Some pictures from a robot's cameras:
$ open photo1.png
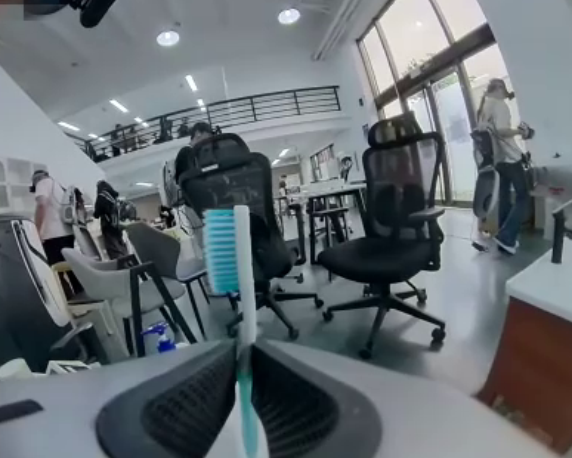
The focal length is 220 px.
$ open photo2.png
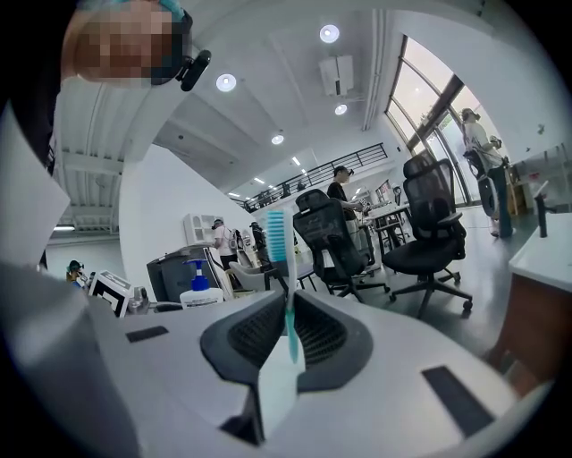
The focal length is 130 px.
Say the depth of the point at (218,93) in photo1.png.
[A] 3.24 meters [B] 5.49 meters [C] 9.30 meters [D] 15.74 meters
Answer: B
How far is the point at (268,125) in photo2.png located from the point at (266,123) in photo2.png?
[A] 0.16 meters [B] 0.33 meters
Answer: A
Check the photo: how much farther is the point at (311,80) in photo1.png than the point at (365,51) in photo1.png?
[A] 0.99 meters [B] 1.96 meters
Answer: A
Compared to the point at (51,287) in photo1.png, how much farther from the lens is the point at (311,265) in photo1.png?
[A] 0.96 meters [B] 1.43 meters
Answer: B
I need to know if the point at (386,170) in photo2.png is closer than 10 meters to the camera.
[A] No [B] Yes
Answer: B
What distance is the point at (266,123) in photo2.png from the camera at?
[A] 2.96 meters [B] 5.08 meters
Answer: B
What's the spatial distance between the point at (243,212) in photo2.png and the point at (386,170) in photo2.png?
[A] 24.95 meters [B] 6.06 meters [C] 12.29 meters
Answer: B
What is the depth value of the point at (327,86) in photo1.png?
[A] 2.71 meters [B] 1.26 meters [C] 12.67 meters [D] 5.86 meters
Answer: D
